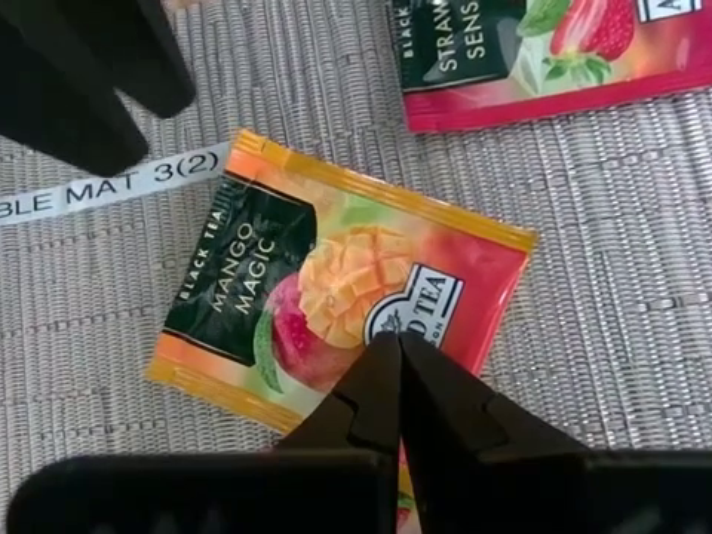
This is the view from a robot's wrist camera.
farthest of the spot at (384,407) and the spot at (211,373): spot at (211,373)
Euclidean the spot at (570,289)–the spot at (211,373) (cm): 10.5
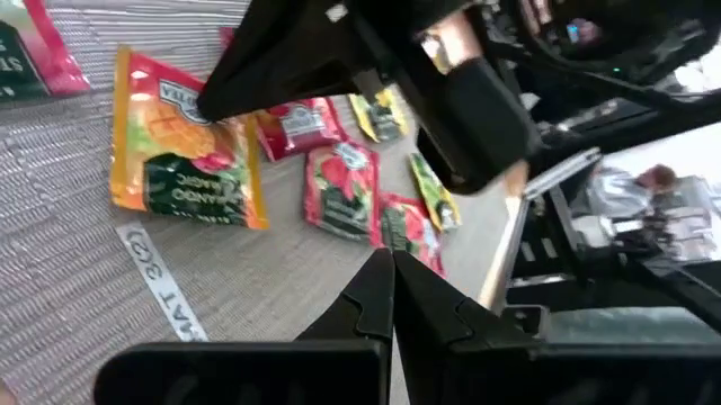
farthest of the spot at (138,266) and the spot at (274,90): spot at (274,90)
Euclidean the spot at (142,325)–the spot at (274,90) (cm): 11.1
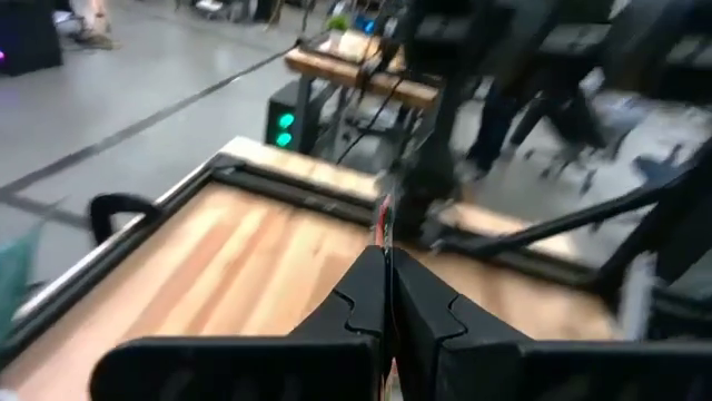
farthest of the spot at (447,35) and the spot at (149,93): spot at (149,93)
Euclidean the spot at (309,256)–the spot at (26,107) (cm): 282.6
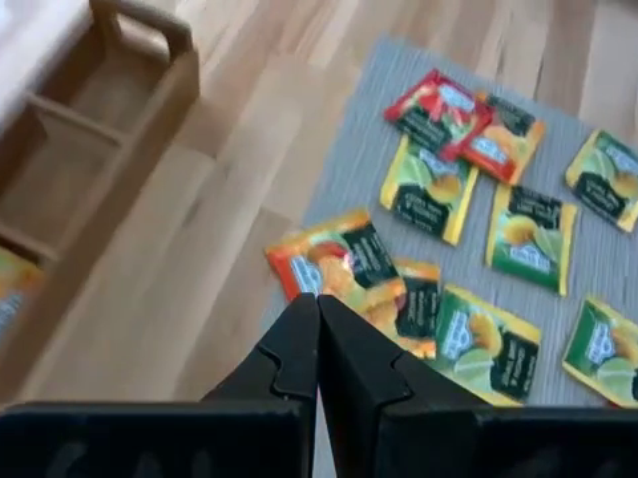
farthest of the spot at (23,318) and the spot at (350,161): spot at (350,161)
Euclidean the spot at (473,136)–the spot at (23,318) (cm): 34.0
